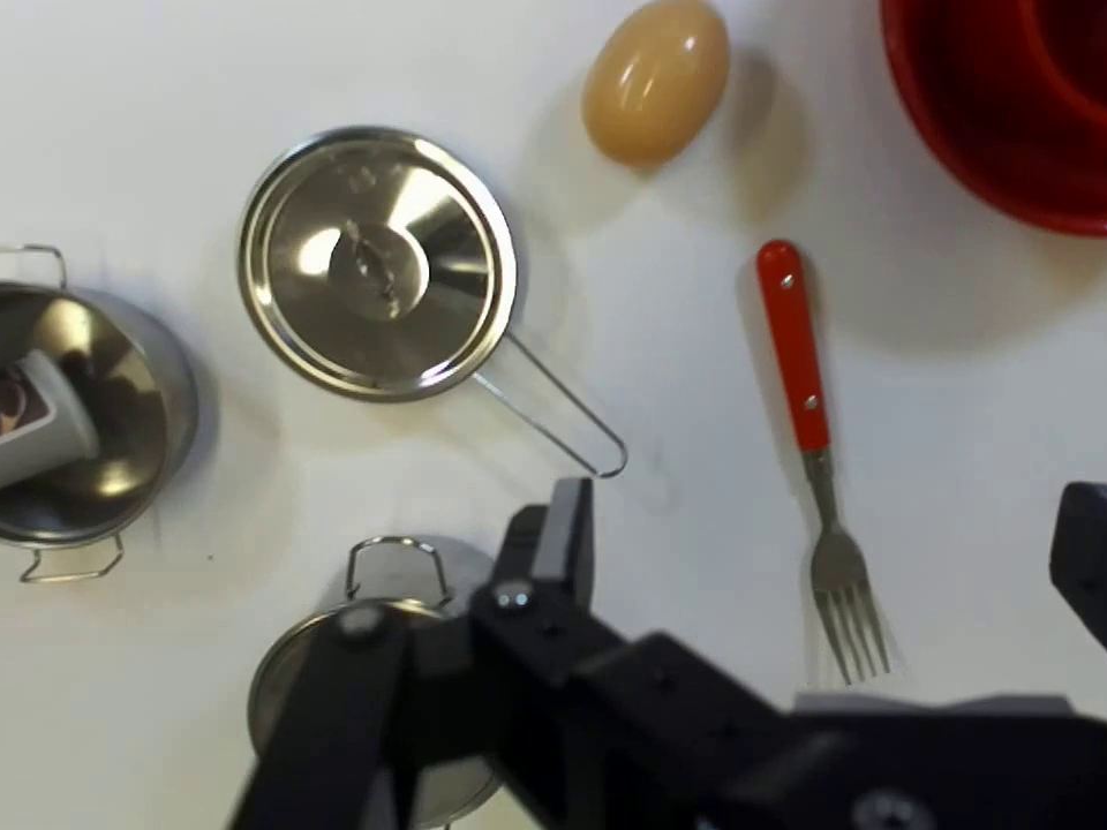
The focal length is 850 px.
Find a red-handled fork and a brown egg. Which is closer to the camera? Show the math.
Red-handled fork: pixel (798, 359), depth: about 33.4 cm
Brown egg: pixel (659, 81), depth: about 27.9 cm
Compare the depths: 27.9 < 33.4
Closer: brown egg
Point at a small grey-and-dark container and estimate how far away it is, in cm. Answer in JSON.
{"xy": [10, 428], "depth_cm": 29.1}
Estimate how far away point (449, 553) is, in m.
0.354
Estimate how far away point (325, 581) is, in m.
0.361
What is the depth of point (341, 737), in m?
0.090
